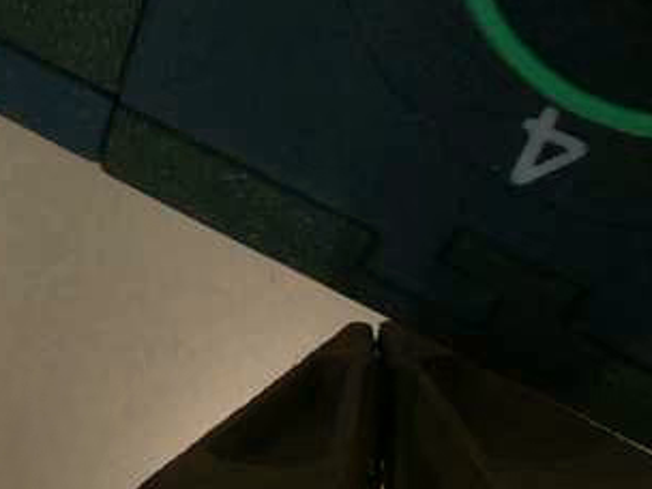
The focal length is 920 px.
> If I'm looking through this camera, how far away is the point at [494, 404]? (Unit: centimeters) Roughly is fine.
Somewhere near 10 centimeters.
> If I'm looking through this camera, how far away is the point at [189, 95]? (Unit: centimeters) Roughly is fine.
Somewhere near 11 centimeters.
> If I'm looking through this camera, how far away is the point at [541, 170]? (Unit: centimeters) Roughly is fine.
Somewhere near 10 centimeters.
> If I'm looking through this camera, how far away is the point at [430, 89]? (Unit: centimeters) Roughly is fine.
Somewhere near 10 centimeters.
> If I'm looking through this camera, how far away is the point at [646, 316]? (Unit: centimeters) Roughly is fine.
Somewhere near 11 centimeters.
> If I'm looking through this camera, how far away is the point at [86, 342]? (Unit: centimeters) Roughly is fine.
Somewhere near 24 centimeters.
